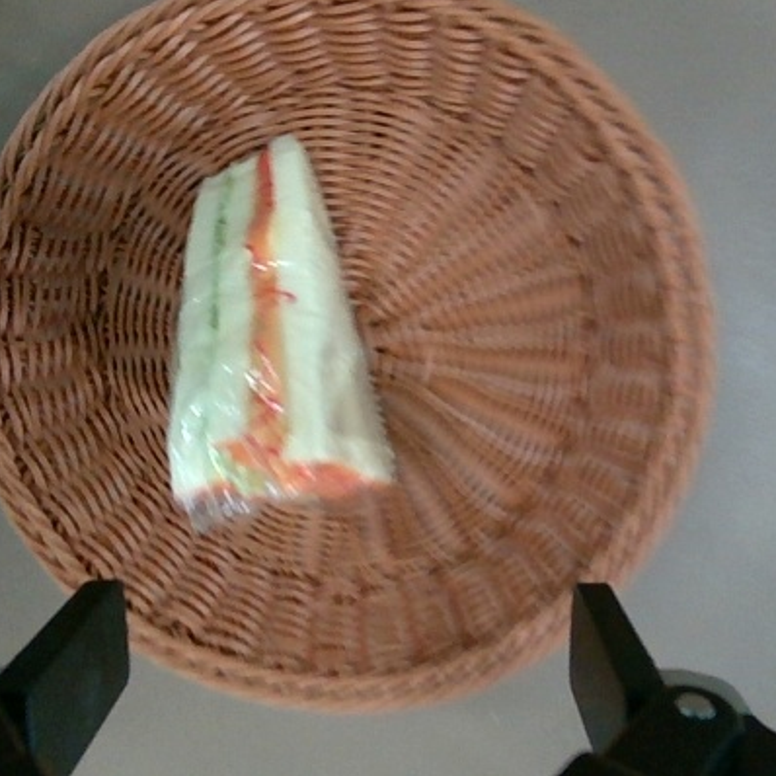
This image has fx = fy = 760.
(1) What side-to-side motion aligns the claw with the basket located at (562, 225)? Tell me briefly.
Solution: 7.7 cm right, approximately.
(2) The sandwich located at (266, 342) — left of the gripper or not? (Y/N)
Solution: Y.
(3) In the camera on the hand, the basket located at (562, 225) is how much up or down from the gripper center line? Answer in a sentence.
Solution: That's 7.8 cm up, gripper frame.
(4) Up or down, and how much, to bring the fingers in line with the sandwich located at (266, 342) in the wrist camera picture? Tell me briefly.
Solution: 4.3 cm up in the tool frame.
